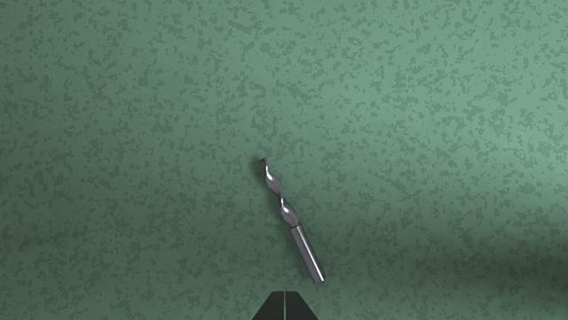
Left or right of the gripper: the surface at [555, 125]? Right.
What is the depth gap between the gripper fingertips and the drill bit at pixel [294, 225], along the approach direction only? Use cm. 13.6 centimeters.
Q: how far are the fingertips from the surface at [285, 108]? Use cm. 18.3 centimeters.
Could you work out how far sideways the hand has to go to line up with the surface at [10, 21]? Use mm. 258 millimeters to the left.
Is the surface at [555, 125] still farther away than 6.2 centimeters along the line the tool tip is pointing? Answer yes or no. Yes.
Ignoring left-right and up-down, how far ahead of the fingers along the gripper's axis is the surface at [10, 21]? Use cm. 16.1 centimeters.
